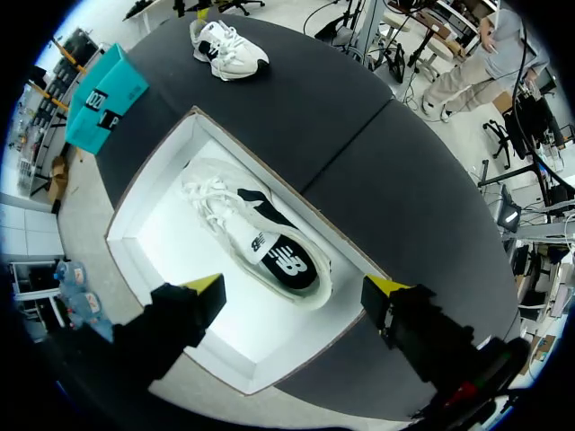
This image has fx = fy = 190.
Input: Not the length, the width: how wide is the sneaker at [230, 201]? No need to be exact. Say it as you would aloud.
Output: Eighty-three millimetres.
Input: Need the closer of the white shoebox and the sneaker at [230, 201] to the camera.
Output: The sneaker.
